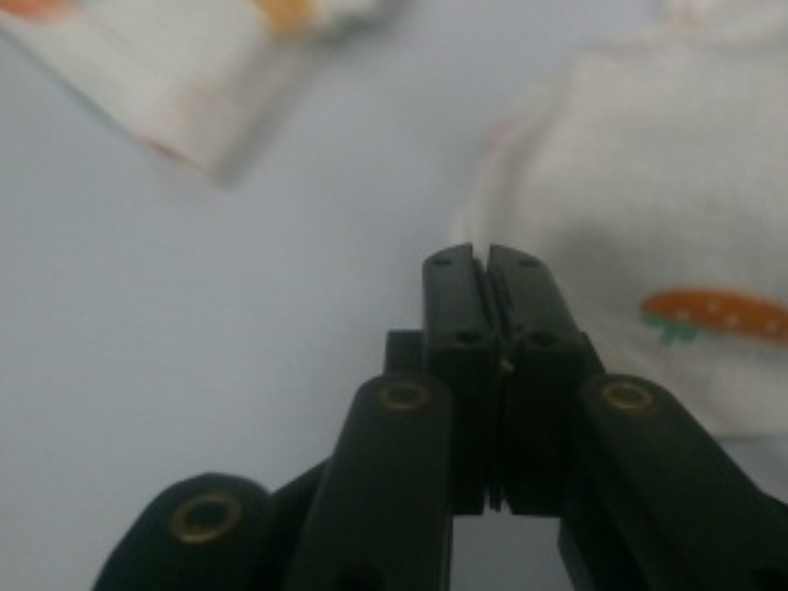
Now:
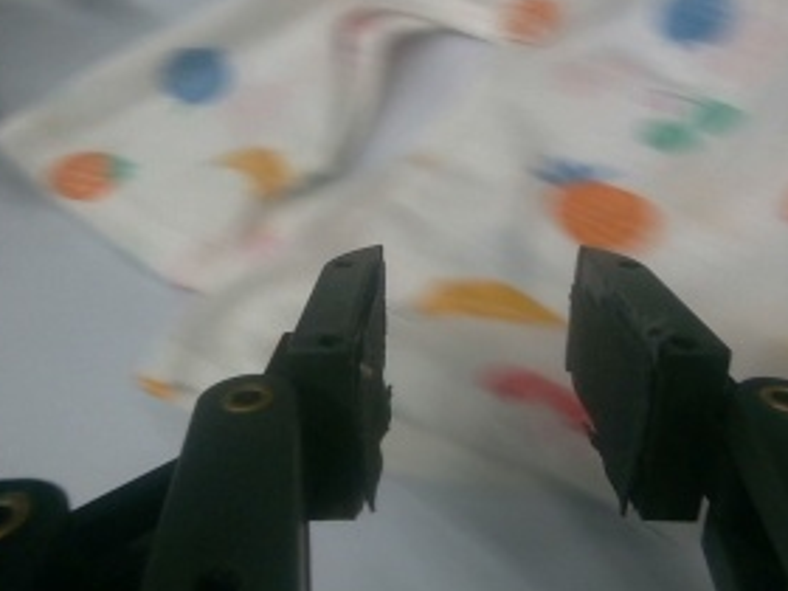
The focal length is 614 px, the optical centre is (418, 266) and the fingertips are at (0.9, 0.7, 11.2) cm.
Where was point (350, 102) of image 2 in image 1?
out of view
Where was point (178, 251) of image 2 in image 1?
[157, 101]
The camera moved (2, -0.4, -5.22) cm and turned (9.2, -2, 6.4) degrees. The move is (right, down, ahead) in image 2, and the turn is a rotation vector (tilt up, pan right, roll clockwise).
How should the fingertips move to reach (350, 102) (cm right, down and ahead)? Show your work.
Match in image 1: out of view, so can't triangulate
Depth ≈ 23.5 cm
Right of the camera = (x − centre x) × depth / focal length = (350 − 418) × 23.5 / 614 = -2.6 cm
Down from the camera = (y − centre y) × depth / focal length = (102 − 266) × 23.5 / 614 = -6.3 cm
Offset = (right, down, depth) − fingertips = (-2.6, -6.3, 23.5) − (0.9, 0.7, 11.2) = (-3.5, -7.0, 12.3) cm
Is that point where the fingertips would close? no
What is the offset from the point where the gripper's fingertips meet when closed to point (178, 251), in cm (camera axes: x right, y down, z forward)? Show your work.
Match in image 1: (157, 101)
Lens distortion: small, but there's too little parallax to triangulate reliably
Depth ≈ 21.2 cm
Right of the camera = (x − centre x) × depth / focal length = (178 − 418) × 21.2 / 614 = -8.3 cm
Down from the camera = (y − centre y) × depth / focal length = (251 − 266) × 21.2 / 614 = -0.5 cm
Offset = (right, down, depth) − fingertips = (-8.3, -0.5, 21.2) − (0.9, 0.7, 11.2) = (-9.2, -1.2, 10.0) cm
Is that point where the fingertips would close? no
